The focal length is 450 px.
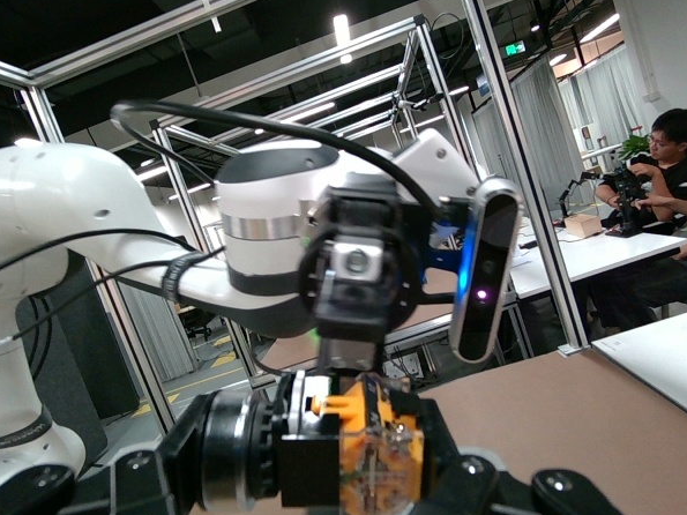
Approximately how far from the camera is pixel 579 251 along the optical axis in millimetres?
2199

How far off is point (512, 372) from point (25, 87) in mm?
1487

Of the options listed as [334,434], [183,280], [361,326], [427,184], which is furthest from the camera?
[183,280]

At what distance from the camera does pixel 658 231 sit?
2236 mm

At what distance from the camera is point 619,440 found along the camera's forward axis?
79.6 centimetres

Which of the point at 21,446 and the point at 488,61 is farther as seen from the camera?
the point at 488,61

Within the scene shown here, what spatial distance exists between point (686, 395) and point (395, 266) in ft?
3.024

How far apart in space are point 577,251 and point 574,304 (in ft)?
3.923

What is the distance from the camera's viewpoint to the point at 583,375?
41.09 inches

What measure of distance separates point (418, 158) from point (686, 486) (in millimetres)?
720

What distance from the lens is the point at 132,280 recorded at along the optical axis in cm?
40.3

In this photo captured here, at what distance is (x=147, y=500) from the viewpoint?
0.319 ft

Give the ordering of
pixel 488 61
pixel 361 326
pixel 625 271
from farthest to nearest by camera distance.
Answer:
pixel 625 271, pixel 488 61, pixel 361 326

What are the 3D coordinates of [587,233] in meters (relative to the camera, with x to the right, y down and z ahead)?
(1.324, -0.129, 2.397)

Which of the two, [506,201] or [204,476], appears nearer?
[204,476]

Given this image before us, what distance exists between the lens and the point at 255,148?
0.989 feet

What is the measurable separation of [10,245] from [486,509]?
0.514 metres

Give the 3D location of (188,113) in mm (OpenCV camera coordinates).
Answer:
(-92, -85, 265)

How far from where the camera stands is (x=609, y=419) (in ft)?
2.814

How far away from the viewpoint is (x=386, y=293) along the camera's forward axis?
22.6 cm

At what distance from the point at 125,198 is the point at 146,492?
392mm

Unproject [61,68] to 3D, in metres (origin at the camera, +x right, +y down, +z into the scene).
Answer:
(-0.733, -0.491, 1.158)

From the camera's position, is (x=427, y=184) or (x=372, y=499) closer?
(x=372, y=499)
